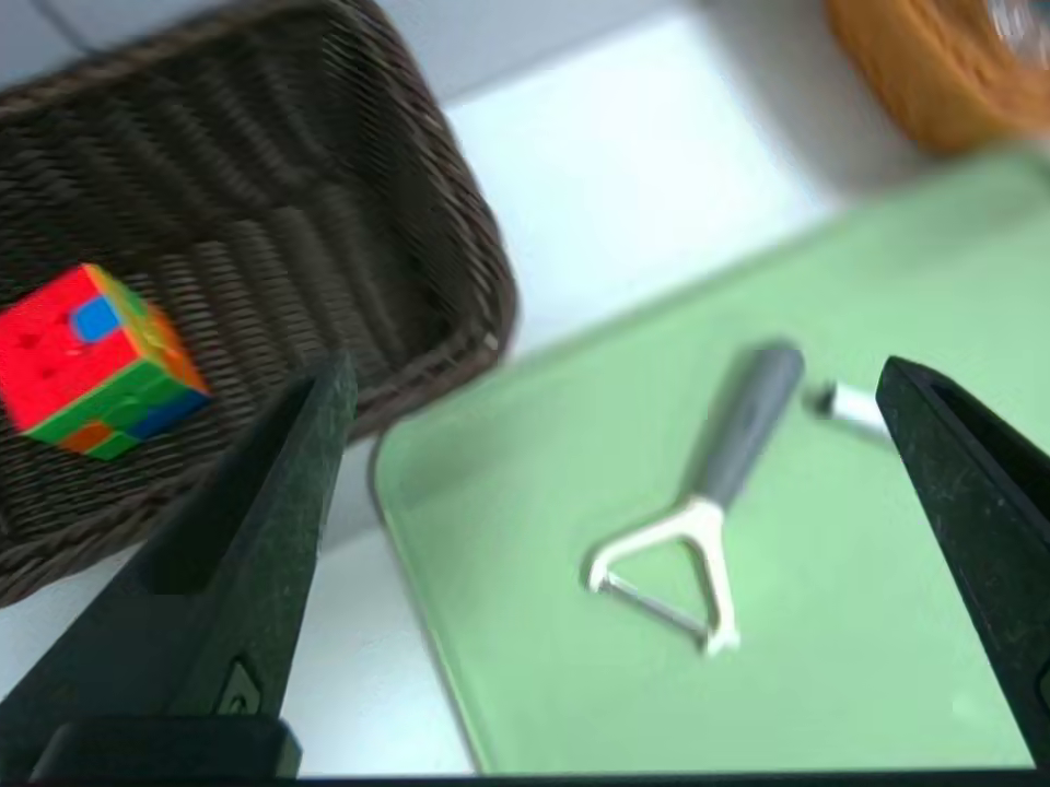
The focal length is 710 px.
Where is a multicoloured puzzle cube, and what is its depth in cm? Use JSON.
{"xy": [79, 351], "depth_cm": 29.3}
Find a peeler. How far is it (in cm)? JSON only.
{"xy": [691, 526], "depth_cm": 31.2}
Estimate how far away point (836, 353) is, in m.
0.345
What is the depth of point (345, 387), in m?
0.117
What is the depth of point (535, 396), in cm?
34.8
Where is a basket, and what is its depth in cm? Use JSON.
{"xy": [230, 162], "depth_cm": 34.7}
